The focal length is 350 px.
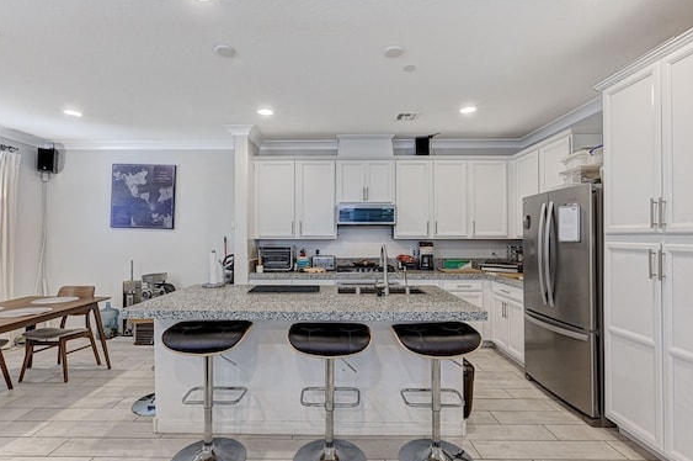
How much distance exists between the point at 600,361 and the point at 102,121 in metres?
5.17

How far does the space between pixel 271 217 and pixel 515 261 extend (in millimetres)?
3129

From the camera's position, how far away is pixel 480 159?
4564 mm

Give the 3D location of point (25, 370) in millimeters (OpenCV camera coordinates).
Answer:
(-2946, 1281, 3067)

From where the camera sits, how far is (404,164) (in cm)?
455

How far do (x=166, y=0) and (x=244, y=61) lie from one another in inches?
28.1

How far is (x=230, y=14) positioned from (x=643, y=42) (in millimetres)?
2705

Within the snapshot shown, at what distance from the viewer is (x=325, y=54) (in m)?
2.52

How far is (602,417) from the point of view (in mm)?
2518

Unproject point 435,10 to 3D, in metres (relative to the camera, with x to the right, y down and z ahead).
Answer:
(0.50, -1.24, 2.06)

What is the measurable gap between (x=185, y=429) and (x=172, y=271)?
2932mm

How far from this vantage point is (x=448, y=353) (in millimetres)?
1832

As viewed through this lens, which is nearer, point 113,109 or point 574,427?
point 574,427

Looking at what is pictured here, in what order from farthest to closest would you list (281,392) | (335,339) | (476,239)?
(476,239) > (281,392) > (335,339)

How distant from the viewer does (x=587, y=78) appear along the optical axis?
3.03m

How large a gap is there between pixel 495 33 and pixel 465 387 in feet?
7.69

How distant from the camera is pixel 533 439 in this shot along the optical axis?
2.35 meters

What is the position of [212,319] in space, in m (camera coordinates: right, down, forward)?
(-0.76, 0.51, 1.95)

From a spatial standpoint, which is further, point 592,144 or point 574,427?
point 592,144

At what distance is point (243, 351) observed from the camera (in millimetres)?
2273

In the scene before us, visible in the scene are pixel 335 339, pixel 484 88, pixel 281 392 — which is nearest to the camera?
pixel 335 339

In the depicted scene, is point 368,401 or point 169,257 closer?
point 368,401

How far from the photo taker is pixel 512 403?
2.86 metres
